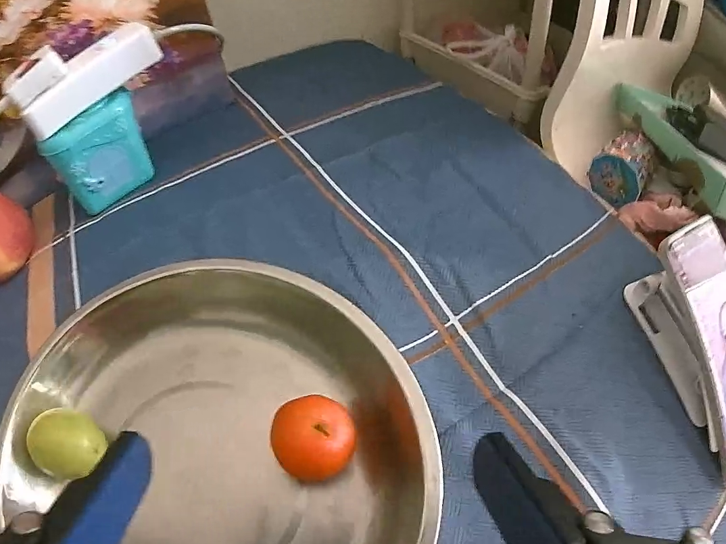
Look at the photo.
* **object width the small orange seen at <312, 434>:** 3.8 centimeters
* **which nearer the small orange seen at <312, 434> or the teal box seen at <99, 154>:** the small orange
